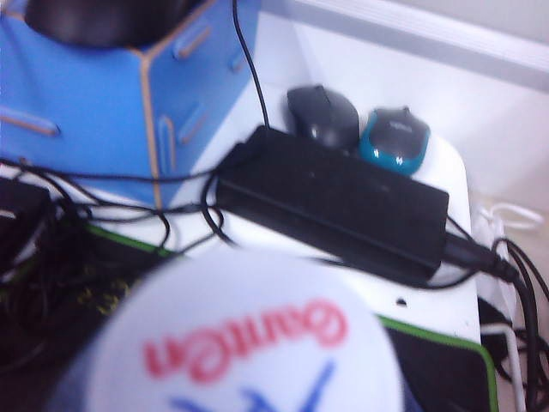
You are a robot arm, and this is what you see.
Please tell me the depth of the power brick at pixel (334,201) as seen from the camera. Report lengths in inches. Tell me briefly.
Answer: Around 10.7 in.
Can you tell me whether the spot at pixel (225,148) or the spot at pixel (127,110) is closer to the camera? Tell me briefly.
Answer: The closer one is the spot at pixel (127,110).
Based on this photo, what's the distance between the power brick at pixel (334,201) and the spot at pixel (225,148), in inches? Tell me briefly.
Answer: roughly 4.4 in
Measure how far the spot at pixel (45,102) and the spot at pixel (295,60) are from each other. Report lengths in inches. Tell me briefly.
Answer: Close to 9.2 in.
